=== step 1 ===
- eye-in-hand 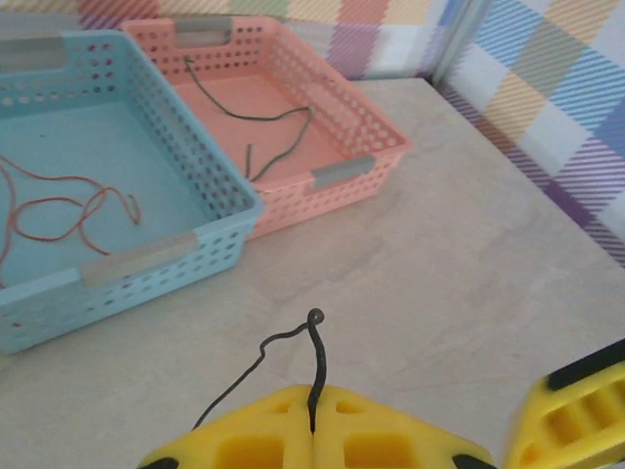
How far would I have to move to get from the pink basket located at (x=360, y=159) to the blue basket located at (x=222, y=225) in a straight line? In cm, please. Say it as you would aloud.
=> Seventeen centimetres.
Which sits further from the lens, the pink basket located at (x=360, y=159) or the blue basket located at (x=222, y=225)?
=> The pink basket.
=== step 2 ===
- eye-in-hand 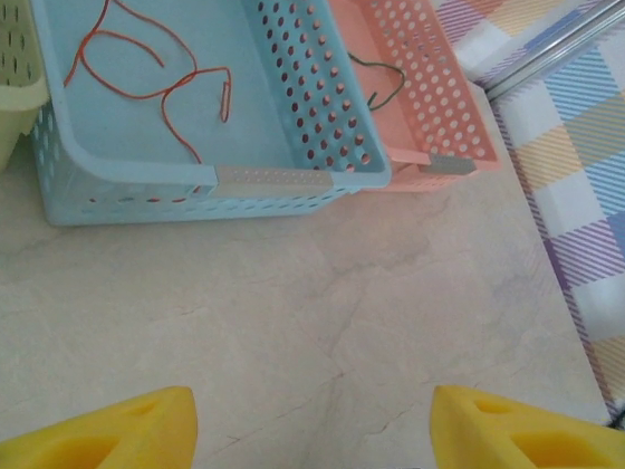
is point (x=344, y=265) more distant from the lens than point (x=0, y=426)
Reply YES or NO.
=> YES.
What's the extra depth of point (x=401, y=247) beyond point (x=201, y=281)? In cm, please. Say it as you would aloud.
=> Fifteen centimetres.
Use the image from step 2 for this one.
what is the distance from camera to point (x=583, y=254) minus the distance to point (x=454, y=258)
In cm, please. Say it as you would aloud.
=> Twenty-one centimetres.
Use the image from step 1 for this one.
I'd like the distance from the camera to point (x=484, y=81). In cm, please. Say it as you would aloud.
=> Seventy-eight centimetres.
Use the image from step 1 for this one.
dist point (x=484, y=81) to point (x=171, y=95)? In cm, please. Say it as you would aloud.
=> Fifty-eight centimetres.
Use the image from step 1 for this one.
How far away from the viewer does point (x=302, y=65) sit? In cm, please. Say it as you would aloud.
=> Fifty-seven centimetres.
